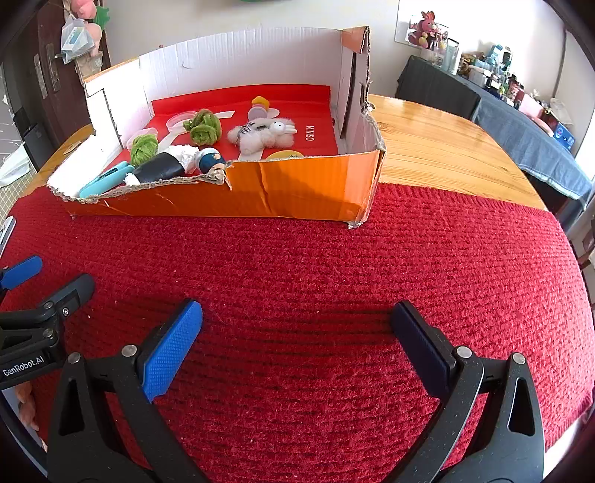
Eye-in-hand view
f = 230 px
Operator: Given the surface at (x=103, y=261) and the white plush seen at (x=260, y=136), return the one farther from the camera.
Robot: the white plush seen at (x=260, y=136)
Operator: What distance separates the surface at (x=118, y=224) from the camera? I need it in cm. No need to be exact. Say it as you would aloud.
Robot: fourteen centimetres
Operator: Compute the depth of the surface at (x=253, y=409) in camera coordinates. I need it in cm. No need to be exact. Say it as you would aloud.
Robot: eight centimetres
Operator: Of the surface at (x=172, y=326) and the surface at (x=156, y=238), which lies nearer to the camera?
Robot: the surface at (x=172, y=326)
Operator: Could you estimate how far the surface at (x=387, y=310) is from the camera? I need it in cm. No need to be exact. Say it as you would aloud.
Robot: eleven centimetres
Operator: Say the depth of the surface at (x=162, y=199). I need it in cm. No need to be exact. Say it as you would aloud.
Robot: eleven centimetres
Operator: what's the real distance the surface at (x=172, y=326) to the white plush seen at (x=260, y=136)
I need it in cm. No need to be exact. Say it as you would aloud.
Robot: sixteen centimetres
